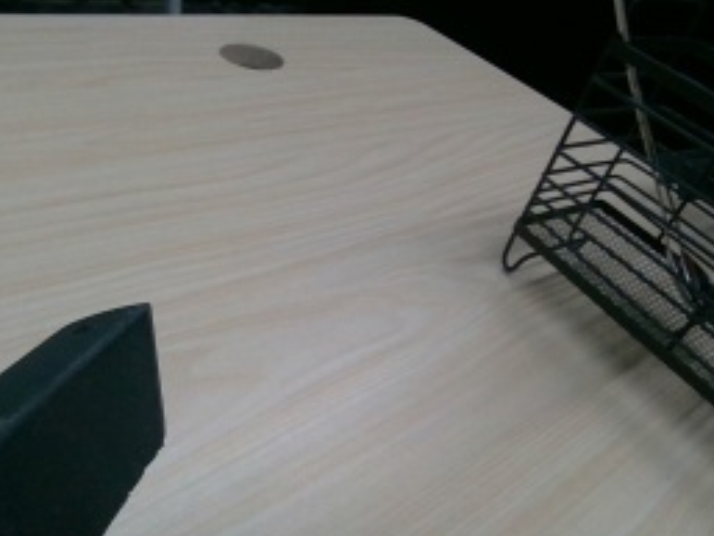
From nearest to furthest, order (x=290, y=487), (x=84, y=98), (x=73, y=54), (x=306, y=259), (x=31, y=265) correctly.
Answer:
(x=290, y=487) → (x=31, y=265) → (x=306, y=259) → (x=84, y=98) → (x=73, y=54)

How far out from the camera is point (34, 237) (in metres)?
0.272

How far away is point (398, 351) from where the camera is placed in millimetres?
264

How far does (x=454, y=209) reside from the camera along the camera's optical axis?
36.8cm

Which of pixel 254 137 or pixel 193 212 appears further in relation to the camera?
pixel 254 137

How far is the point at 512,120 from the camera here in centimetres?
50.0

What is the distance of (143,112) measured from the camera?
1.236 ft

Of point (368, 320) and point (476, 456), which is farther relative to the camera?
point (368, 320)

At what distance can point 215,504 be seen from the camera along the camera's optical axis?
194mm

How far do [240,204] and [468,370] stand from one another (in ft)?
0.490

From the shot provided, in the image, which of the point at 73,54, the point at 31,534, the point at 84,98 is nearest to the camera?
the point at 31,534

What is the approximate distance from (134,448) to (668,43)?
0.288 meters

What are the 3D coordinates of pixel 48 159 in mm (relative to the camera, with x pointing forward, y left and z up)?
(319, 158, 55)

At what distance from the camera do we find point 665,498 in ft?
0.760

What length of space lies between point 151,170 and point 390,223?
13.2cm

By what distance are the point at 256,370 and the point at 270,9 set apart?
8.421 feet

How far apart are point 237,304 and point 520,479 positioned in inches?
5.42

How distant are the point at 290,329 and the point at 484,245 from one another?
138 millimetres

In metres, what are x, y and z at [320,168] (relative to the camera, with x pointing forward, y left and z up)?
(0.372, 0.021, 0.061)

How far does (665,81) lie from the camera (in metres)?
0.232

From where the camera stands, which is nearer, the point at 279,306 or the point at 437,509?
the point at 437,509

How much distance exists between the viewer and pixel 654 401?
274mm

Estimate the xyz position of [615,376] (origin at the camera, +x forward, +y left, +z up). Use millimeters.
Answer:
(282, -124, -52)
